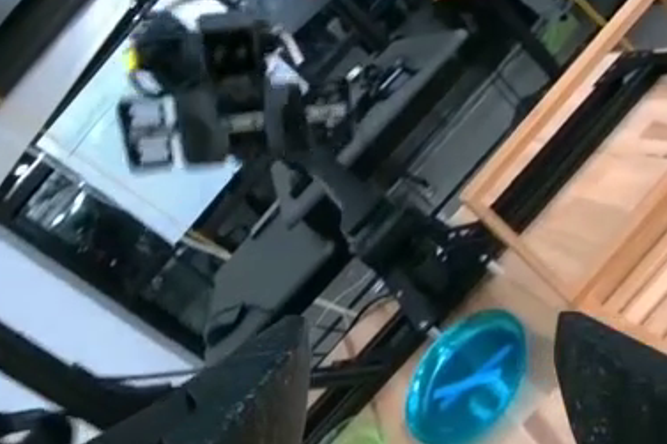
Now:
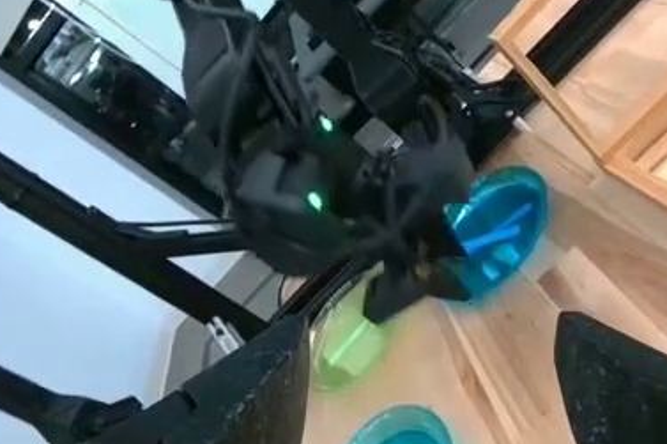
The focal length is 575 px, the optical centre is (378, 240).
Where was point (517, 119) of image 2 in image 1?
[490, 263]
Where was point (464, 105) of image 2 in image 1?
[440, 250]
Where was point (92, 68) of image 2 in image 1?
[75, 209]
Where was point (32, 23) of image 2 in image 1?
[21, 171]
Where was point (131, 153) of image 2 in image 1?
[111, 293]
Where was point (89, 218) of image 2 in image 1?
[71, 378]
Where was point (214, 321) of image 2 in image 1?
out of view
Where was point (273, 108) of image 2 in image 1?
moved
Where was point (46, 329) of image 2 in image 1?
out of view
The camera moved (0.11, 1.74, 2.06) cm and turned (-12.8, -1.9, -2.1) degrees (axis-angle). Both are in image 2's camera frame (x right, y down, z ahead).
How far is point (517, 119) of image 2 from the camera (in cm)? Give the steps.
In image 1: (490, 263)
Lens distortion: small
Without the rotation = (490, 263) rotated by (12.8, 1.9, 2.1) degrees = (513, 138)
Shift in y = 138 - 119 = 19 px
Pixels from centre = 138 - 240 = -102 px
Depth = (focal length · move down - pixels from centre · move ahead) / shift = (575 · 1.74 - (-102) · 2.06) / 19 = (1000.5 - (-210.12)) / 19 = 1210.62 / 19 = 63.7 cm
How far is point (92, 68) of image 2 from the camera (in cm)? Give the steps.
In image 1: (75, 209)
Lens distortion: small
Without the rotation = (75, 209) rotated by (12.8, 1.9, 2.1) degrees = (91, 67)
Shift in x = 91 - 92 = -1 px, too small to triangulate
Depth ≈ 323.9 cm
